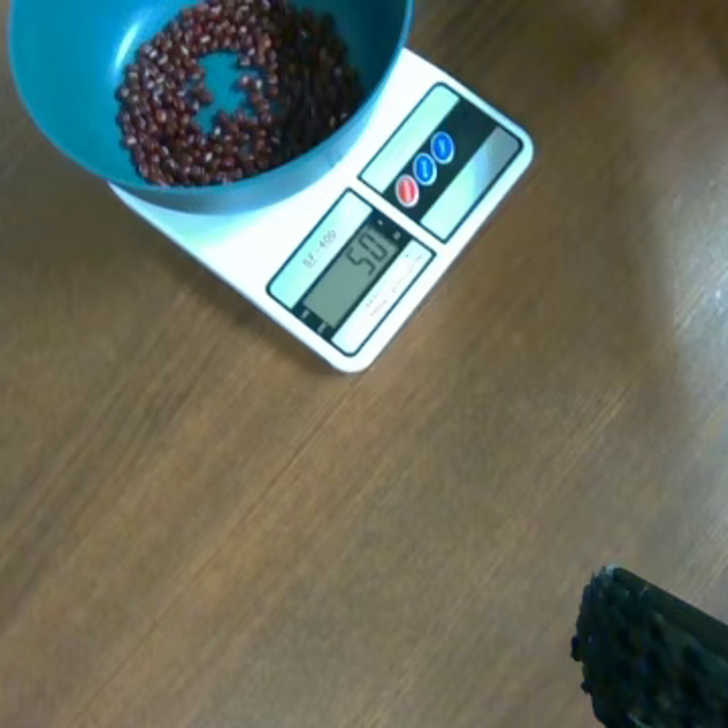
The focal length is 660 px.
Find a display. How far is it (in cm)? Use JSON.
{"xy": [369, 253], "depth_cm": 32.3}
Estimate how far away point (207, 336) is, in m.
0.343
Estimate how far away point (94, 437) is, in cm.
33.9
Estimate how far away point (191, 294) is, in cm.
34.9
